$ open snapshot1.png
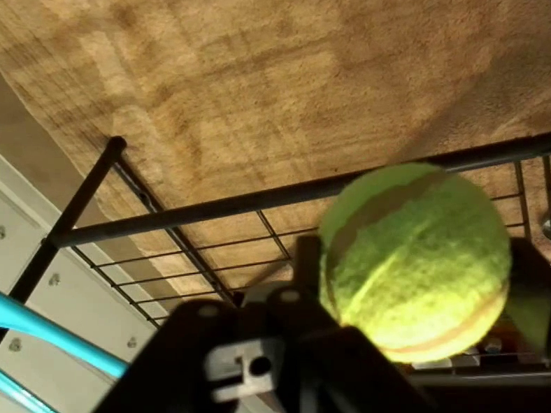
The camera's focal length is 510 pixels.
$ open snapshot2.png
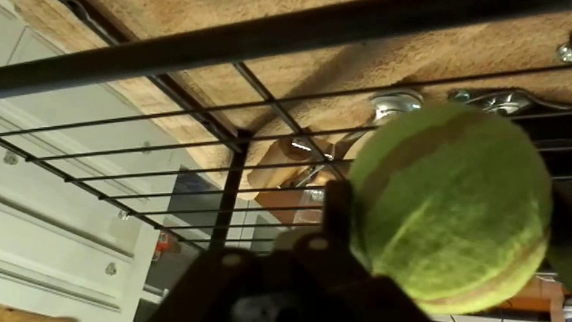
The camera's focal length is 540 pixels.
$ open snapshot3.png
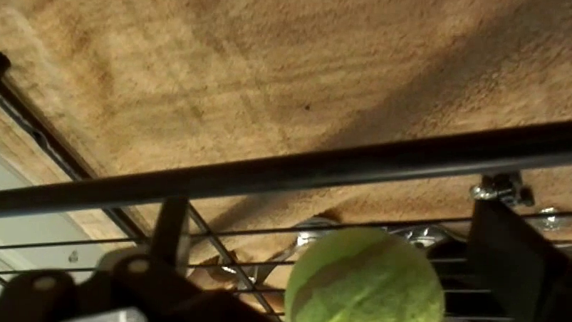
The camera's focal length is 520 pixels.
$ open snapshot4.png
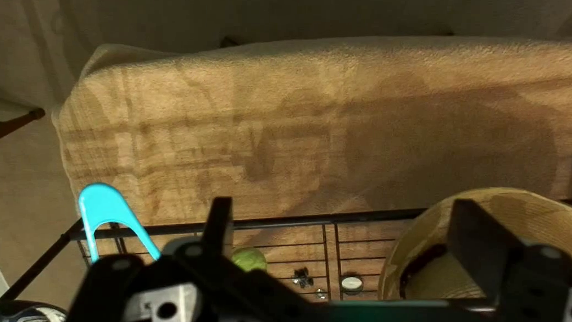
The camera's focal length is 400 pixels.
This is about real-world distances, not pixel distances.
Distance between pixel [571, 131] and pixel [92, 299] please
0.732 m

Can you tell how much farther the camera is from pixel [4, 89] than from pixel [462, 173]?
0.818 m

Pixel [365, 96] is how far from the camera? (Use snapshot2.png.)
0.461 m

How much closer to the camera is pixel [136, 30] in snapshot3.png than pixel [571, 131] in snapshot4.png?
0.302 m

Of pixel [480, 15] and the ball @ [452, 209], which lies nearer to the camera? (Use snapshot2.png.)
the ball @ [452, 209]

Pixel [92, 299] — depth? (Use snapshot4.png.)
0.091 m

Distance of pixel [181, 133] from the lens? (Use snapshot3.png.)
0.417 m

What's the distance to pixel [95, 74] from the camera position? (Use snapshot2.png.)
0.239 m

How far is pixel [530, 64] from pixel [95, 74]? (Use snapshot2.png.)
0.307 m

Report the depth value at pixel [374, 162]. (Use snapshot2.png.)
0.154 m

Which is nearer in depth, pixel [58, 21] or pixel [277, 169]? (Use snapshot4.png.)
pixel [277, 169]

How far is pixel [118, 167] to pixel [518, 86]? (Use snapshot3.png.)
0.320 m

